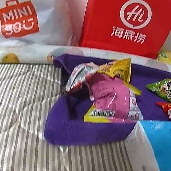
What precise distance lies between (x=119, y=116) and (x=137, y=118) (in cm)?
3.1

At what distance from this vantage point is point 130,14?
39.5 centimetres

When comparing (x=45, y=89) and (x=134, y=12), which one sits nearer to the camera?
(x=45, y=89)

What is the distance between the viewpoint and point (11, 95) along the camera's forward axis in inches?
11.52

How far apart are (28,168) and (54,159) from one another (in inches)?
1.47

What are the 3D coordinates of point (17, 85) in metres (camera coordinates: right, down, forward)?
(-0.136, -0.006, 0.318)

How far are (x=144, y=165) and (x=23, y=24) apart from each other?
1.209ft

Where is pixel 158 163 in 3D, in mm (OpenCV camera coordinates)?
(83, 85, 158)

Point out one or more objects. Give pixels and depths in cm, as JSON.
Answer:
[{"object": "red paper bag", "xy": [132, 10], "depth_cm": 38.8}, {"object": "white MINISO bag", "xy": [16, 5], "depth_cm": 31.3}, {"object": "rolled mat", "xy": [16, 57], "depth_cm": 35.9}, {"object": "purple towel", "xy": [67, 129], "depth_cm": 21.4}, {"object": "pink bag", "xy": [111, 100], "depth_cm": 25.3}]

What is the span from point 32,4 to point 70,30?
137mm

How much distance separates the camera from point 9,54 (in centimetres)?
35.2

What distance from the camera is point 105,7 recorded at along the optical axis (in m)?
0.38

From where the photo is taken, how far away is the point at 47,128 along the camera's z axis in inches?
8.58

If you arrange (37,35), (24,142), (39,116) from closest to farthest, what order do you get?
(24,142) → (39,116) → (37,35)

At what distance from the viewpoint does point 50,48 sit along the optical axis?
0.38m

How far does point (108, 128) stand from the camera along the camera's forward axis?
22.0 centimetres

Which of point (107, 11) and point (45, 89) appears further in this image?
point (107, 11)

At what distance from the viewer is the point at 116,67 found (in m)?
0.31
